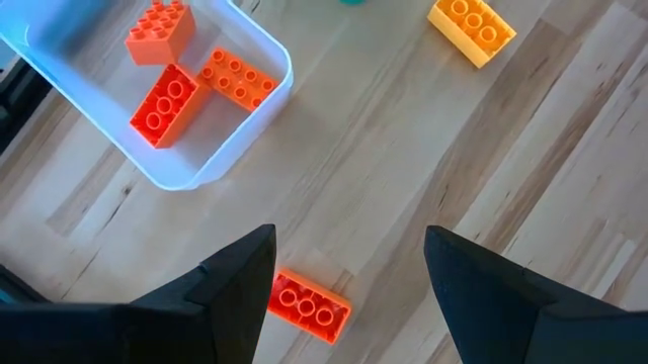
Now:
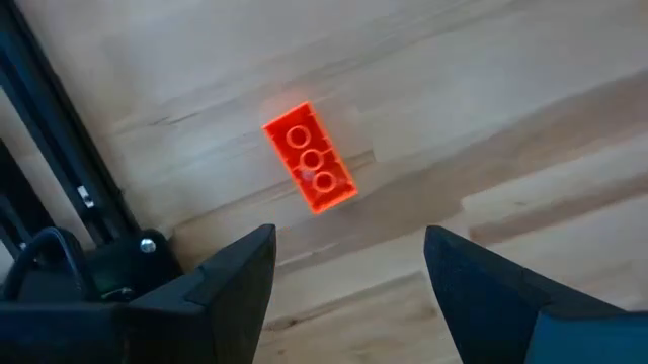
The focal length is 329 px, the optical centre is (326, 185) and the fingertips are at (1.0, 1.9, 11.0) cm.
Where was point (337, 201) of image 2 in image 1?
[341, 325]
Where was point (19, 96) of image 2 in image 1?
out of view
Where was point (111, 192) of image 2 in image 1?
out of view
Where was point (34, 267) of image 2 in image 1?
out of view
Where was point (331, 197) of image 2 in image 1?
[336, 325]
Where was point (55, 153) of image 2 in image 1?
out of view
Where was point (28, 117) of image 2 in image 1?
out of view
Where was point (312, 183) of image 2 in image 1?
[315, 320]
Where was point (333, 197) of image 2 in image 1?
[338, 324]
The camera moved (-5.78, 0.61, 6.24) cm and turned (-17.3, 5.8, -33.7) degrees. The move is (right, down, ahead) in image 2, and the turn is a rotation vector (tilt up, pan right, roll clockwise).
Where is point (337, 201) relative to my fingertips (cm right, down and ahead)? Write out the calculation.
Match in image 1: (341, 325)
Lens distortion: small
Without the rotation = (341, 325) rotated by (17.3, -5.8, 33.7) degrees = (262, 201)
Shift in x = 262 − 337 = -75 px
Pixels from centre = 262 − 326 = -64 px
Depth = (focal length × move right − pixels from centre × move ahead) ÷ shift = (329 × (-5.78) − (-64) × 6.24) ÷ (-75) = (-1901.62 − (-399.36)) ÷ (-75) = -1502.26 ÷ (-75) = 20.0 cm
Right of the camera = (x − centre x) × depth ÷ focal length = (337 − 326) × 20.0 ÷ 329 = 0.7 cm
Down from the camera = (y − centre y) × depth ÷ focal length = (201 − 185) × 20.0 ÷ 329 = 1.0 cm
From the fingertips = (right, down, depth) − fingertips = (0.7, 1.0, 20.0) − (1.0, 1.9, 11.0) = (-0.3, -0.9, 9.0) cm
Between the fingers? no
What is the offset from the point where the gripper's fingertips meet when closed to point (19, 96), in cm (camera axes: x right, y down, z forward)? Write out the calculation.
Match in image 1: out of view, so can't triangulate
Estimated depth ≈ 19.0 cm
Right of the camera ≈ -17.9 cm
Down from the camera ≈ -5.2 cm
From the fingertips = (right, down, depth) − fingertips = (-17.9, -5.2, 19.0) − (1.0, 1.9, 11.0) = (-18.9, -7.1, 8.0) cm
Between the fingers? no
